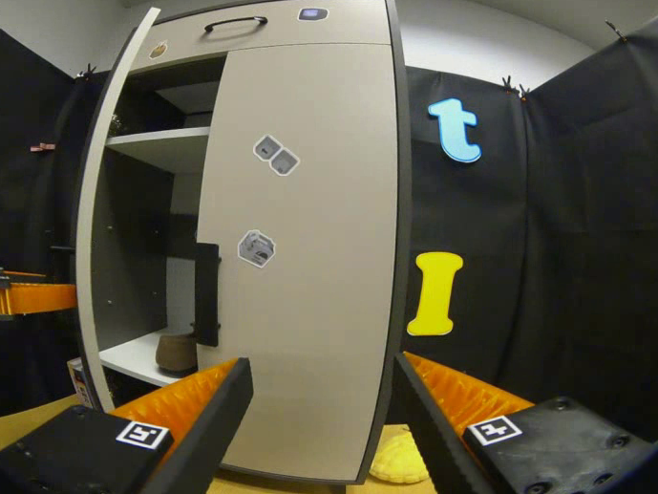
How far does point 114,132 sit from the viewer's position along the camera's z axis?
41.4cm

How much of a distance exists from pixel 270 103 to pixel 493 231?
89.7 cm

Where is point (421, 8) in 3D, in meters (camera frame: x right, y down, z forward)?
(0.500, -1.357, 1.020)

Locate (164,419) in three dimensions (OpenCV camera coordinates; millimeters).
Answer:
(-57, 73, 80)

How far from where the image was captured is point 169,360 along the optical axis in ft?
1.400

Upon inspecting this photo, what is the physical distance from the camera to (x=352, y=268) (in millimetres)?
347

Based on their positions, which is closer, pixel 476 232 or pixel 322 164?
pixel 322 164

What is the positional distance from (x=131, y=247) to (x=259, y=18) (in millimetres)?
557

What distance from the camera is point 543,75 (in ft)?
3.260

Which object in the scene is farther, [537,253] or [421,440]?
[537,253]

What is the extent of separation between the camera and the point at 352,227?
346mm

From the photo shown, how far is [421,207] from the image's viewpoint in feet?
3.099

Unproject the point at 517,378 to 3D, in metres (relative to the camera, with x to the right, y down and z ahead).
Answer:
(0.710, 0.581, 0.881)

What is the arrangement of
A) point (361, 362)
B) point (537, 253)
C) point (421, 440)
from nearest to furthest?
point (421, 440) < point (361, 362) < point (537, 253)

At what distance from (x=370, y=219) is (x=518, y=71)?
4.603 ft

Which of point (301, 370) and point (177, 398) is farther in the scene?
point (301, 370)

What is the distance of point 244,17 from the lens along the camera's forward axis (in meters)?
0.355

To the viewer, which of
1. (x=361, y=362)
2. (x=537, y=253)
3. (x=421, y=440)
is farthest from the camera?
(x=537, y=253)

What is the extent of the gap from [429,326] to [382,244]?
0.734m

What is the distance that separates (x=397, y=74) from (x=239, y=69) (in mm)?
232

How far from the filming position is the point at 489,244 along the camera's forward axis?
0.948m

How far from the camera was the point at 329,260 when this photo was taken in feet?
1.145

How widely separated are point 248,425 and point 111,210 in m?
0.485
